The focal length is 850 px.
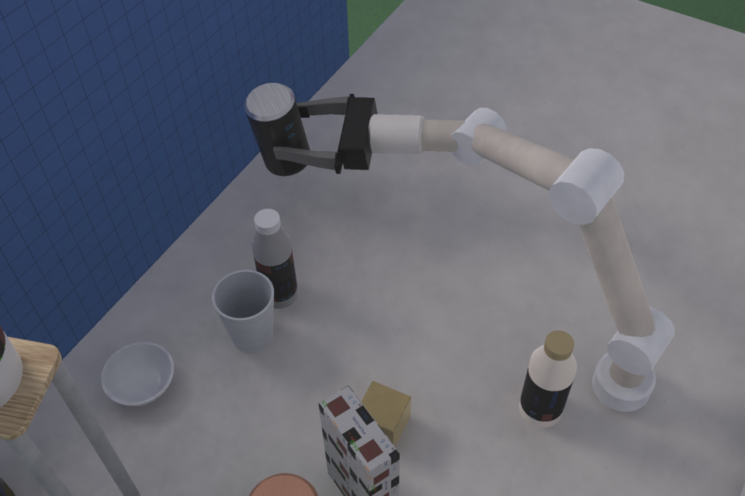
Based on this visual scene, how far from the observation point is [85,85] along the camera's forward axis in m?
1.288

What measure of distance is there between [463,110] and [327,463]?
0.633 meters

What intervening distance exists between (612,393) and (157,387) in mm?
541

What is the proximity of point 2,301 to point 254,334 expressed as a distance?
0.527m

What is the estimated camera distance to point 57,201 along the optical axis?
1336mm

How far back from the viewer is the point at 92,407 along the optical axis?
1.020 meters

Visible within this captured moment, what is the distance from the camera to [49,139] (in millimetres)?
1267

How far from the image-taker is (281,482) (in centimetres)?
84.2

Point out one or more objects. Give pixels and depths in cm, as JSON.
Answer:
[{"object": "bowl", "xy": [137, 373], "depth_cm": 104.3}, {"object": "can", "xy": [275, 125], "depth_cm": 108.2}]

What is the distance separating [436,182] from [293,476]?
0.537 m

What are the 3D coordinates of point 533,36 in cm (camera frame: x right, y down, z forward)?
(27.4, -36.1, 144.6)

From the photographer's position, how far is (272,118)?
107.2 centimetres

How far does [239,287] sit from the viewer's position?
104.6cm

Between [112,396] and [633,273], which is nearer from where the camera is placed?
[633,273]

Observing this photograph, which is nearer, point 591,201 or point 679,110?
point 591,201

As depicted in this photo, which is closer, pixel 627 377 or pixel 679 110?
pixel 627 377

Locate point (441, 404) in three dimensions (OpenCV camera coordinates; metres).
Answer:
(0.083, 0.188, 1.015)

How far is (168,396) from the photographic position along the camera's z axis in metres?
1.028
